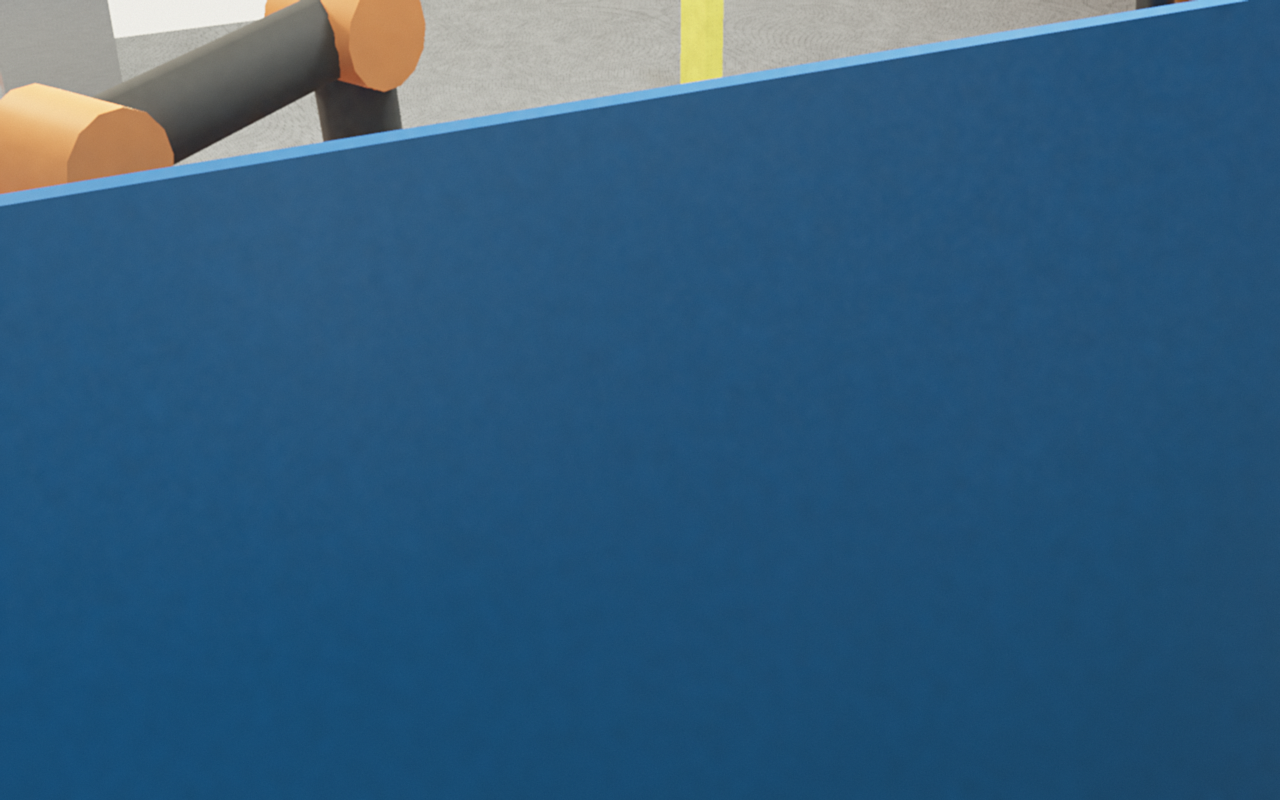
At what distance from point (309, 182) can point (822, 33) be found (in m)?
5.011

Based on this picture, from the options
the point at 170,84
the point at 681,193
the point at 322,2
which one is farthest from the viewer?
the point at 322,2

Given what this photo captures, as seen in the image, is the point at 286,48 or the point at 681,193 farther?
the point at 286,48

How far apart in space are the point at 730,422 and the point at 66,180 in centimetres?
53.8

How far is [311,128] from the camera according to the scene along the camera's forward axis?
483.4 centimetres

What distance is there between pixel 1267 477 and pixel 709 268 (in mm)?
773

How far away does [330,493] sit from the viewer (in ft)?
3.561

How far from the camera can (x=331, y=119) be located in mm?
1405

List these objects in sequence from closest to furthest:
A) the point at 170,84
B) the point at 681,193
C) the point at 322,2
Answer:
the point at 681,193 < the point at 170,84 < the point at 322,2

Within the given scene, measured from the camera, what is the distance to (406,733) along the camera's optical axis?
3.981ft

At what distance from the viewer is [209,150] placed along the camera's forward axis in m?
4.661

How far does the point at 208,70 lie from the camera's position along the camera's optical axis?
124.4 cm

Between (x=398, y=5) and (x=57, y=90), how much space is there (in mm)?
317

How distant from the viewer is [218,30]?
5.861 m

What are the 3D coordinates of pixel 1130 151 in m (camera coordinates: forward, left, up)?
(1.300, -0.418, 0.212)

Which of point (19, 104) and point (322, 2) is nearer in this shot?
point (19, 104)

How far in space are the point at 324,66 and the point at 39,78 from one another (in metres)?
3.448

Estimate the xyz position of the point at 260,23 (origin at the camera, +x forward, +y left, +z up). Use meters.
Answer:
(1.306, 0.325, 0.323)

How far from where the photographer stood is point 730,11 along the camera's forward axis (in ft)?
19.817

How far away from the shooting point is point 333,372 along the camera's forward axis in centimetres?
104.5

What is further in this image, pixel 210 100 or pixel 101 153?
pixel 210 100

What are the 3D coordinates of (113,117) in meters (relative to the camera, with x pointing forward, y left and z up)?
(1.143, 0.395, 0.212)

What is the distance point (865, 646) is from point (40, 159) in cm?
82.5
